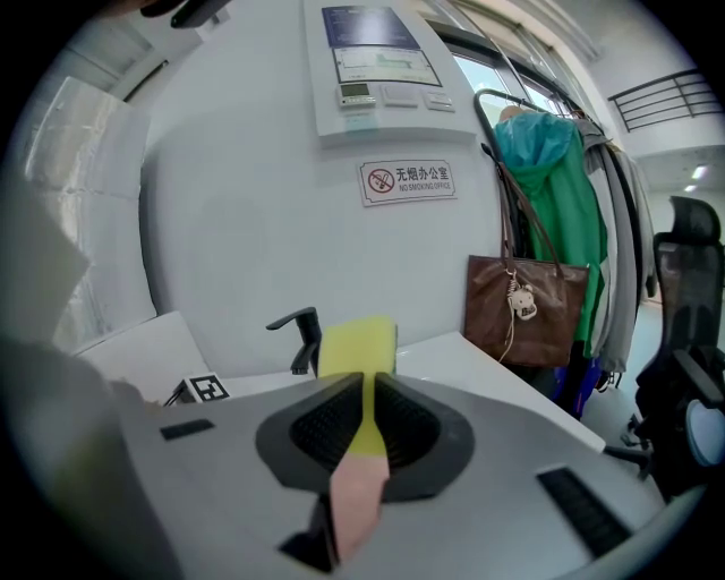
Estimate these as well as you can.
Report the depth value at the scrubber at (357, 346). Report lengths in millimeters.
I'd say 122 millimeters.
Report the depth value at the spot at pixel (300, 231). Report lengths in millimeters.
I'd say 377 millimeters.
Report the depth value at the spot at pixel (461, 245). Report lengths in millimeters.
I'd say 417 millimeters.
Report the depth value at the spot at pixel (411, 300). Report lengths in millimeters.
I'd say 427 millimeters.
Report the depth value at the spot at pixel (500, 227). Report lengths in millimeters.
I'd say 394 millimeters.
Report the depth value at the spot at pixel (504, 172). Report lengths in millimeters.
I'd say 336 millimeters.
